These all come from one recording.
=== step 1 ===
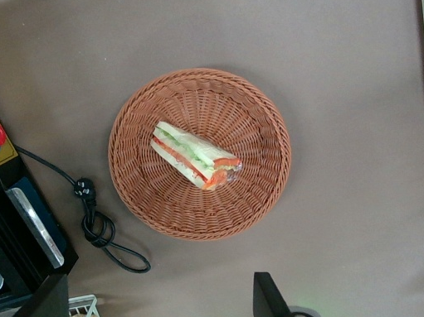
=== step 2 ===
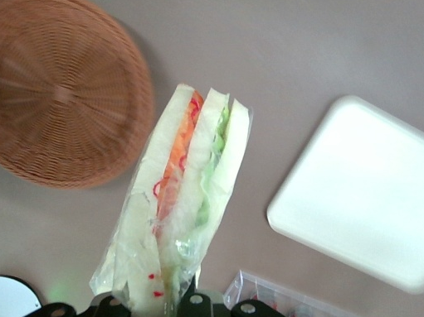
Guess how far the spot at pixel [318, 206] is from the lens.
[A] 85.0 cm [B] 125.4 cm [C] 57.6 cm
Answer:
[C] 57.6 cm
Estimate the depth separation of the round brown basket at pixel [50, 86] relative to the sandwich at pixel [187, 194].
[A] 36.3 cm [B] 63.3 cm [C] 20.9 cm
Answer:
[A] 36.3 cm
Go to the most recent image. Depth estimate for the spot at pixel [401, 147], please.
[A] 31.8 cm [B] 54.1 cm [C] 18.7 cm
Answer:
[B] 54.1 cm
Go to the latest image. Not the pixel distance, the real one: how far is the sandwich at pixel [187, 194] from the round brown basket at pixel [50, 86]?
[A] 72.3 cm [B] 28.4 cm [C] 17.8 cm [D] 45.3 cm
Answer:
[D] 45.3 cm
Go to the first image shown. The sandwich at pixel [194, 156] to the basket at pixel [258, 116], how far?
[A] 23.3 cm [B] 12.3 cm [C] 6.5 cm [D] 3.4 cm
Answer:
[B] 12.3 cm
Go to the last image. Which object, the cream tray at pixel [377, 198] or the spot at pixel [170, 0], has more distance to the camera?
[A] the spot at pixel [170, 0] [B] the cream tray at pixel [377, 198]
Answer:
[B] the cream tray at pixel [377, 198]
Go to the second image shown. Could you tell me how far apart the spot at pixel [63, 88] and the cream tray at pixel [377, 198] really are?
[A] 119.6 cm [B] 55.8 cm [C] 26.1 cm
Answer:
[B] 55.8 cm
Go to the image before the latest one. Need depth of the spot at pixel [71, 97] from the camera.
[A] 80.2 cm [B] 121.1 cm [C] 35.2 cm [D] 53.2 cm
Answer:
[D] 53.2 cm
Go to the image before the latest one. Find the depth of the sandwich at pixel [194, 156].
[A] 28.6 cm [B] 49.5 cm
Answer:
[B] 49.5 cm
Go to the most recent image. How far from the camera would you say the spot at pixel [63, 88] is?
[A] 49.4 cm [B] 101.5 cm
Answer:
[A] 49.4 cm
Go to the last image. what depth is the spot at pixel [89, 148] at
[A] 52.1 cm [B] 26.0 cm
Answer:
[A] 52.1 cm
